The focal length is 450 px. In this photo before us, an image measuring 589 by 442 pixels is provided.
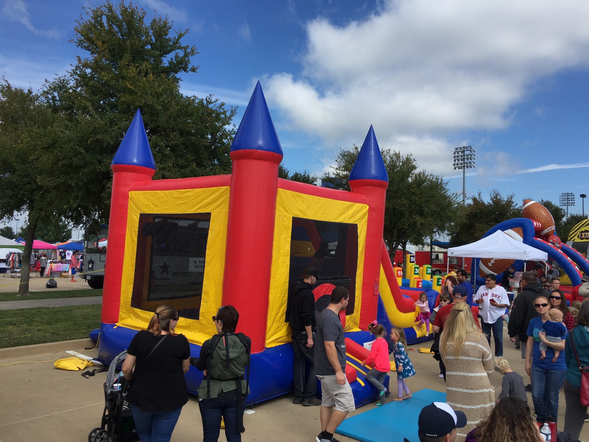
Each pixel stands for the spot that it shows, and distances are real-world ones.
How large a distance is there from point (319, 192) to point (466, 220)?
3424 cm

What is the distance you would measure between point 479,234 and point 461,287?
34.3m

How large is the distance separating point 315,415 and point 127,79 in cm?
1045

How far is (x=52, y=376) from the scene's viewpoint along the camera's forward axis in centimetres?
623

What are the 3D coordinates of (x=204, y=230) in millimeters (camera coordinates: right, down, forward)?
(-1181, 128, 5867)

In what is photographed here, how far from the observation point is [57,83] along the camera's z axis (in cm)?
1435

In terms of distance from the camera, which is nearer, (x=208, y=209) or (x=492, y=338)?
(x=208, y=209)

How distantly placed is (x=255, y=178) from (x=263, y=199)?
264 mm

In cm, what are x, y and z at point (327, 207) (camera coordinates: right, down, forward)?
(47, -19, 642)

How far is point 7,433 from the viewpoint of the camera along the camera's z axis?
14.1 ft

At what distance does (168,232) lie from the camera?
6.38 metres

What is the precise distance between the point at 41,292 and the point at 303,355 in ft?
46.3

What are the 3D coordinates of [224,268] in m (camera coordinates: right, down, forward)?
(-0.83, 0.57, 5.29)

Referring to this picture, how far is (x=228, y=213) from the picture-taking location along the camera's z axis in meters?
5.55

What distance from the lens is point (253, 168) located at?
5273mm

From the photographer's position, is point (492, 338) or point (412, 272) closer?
point (492, 338)

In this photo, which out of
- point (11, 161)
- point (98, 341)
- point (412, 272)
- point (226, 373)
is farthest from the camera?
point (412, 272)

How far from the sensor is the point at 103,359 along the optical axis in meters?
6.70

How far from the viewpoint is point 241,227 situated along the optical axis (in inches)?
204

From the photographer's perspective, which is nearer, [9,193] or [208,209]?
[208,209]

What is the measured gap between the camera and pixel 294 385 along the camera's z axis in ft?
18.4

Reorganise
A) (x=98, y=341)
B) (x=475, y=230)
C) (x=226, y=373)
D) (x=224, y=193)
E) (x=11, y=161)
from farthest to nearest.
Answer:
(x=475, y=230) → (x=11, y=161) → (x=98, y=341) → (x=224, y=193) → (x=226, y=373)

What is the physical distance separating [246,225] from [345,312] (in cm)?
206
